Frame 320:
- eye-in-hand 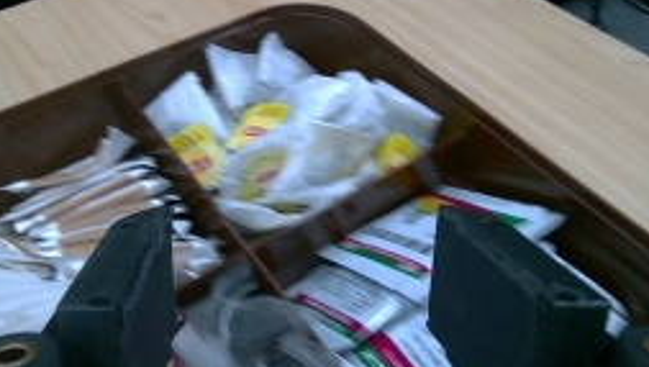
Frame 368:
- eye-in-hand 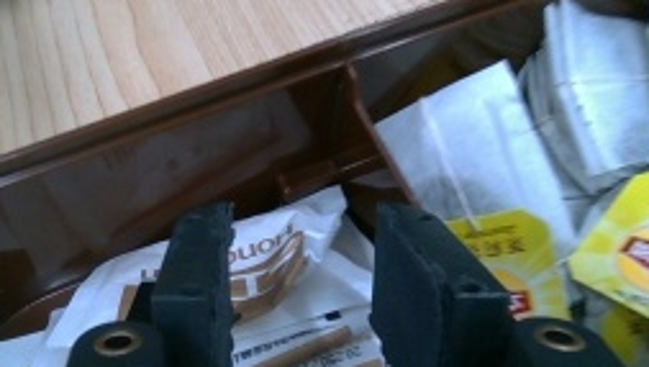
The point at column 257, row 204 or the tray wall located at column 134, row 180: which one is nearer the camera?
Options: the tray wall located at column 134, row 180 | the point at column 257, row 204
the tray wall located at column 134, row 180
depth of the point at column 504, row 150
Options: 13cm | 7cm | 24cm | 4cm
13cm
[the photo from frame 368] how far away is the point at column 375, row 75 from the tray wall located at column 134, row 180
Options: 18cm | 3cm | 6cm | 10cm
6cm
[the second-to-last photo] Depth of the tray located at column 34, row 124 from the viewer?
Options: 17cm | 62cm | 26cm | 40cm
26cm
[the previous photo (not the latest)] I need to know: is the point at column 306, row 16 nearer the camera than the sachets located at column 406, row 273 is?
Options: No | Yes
No
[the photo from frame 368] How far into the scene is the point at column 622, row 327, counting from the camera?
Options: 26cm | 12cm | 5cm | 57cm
12cm
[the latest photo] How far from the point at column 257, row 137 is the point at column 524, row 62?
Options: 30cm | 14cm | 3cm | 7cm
7cm
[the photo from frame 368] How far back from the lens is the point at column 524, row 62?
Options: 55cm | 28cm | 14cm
14cm
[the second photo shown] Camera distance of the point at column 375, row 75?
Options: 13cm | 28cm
13cm
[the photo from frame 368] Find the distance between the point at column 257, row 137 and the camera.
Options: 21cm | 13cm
13cm
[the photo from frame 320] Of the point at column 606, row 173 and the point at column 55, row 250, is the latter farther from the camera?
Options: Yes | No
No
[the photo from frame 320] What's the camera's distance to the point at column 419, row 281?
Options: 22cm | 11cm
22cm
